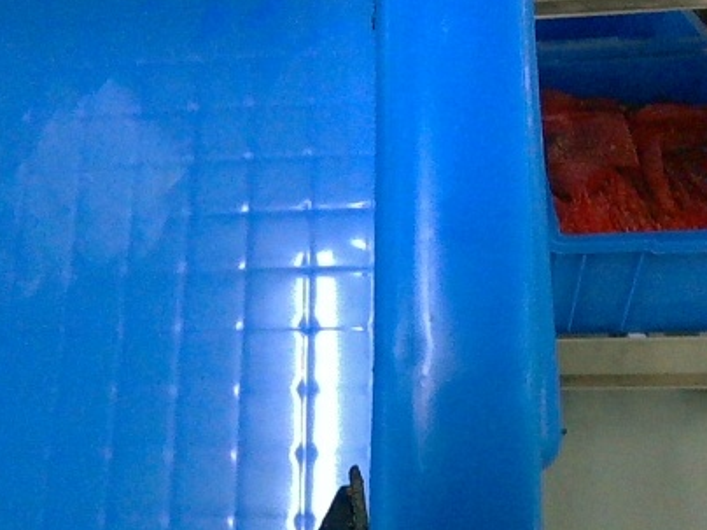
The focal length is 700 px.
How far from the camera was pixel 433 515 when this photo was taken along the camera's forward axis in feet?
0.212

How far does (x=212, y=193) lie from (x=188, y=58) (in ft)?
0.191

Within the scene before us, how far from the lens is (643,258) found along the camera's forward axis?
826 mm

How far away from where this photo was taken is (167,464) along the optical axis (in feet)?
0.725

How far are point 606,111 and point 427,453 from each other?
1.150 meters

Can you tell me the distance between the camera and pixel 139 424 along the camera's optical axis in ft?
0.741

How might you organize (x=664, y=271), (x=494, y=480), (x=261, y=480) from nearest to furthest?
(x=494, y=480)
(x=261, y=480)
(x=664, y=271)

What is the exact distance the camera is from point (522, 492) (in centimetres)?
6.5

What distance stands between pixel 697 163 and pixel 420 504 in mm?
1134

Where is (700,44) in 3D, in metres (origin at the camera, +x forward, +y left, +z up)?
(1.137, -0.535, 0.338)

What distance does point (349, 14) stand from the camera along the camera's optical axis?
0.274m

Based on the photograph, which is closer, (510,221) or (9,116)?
(510,221)

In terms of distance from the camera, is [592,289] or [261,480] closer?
[261,480]

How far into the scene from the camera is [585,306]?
34.47 inches

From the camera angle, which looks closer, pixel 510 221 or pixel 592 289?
pixel 510 221

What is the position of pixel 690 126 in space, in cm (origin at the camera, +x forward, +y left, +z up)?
(109.1, -50.4, 20.5)

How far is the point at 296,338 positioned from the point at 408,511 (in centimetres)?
16.9

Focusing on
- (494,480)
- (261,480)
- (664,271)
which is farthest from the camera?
(664,271)

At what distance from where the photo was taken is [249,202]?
0.827ft

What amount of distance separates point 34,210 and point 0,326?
1.75 inches

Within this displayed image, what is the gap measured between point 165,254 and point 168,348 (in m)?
0.034

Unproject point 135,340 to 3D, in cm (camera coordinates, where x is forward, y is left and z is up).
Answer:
(23.6, 7.5, -2.6)

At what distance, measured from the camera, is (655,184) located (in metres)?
1.012
